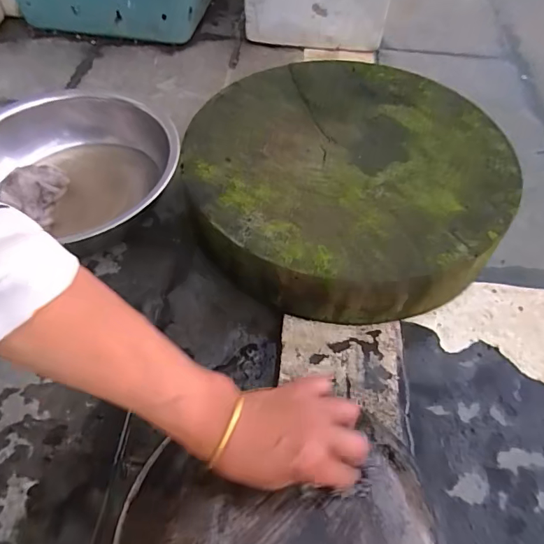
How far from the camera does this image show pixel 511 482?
477mm

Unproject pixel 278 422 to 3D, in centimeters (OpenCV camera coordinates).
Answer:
(0.5, 11.1, 33.6)

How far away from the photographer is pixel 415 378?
21.43 inches

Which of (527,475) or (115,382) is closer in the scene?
(115,382)

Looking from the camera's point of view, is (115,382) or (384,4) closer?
(115,382)

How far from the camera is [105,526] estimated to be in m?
0.445

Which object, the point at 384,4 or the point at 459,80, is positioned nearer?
the point at 384,4

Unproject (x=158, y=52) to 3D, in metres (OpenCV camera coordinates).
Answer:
(-0.249, -0.483, 0.999)

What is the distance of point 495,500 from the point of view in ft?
1.529

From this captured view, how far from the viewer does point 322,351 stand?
0.559 metres

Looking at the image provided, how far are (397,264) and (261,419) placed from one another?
0.869ft

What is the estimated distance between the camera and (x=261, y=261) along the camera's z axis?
53.4 cm

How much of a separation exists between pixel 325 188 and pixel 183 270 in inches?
9.18

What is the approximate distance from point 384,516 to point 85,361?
267mm

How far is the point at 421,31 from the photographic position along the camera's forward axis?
114.8 cm

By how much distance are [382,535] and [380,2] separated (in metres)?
0.932

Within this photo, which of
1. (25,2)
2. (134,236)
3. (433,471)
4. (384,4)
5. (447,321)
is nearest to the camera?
(433,471)

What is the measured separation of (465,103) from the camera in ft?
2.401

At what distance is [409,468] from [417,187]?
1.194 feet

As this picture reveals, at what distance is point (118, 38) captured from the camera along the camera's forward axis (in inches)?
40.05

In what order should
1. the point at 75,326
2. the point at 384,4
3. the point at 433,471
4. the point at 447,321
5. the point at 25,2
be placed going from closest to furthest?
the point at 75,326 → the point at 433,471 → the point at 447,321 → the point at 384,4 → the point at 25,2

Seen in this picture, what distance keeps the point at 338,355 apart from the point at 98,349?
0.334 metres

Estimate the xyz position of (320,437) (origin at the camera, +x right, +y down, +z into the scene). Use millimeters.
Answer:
(36, 121, 334)
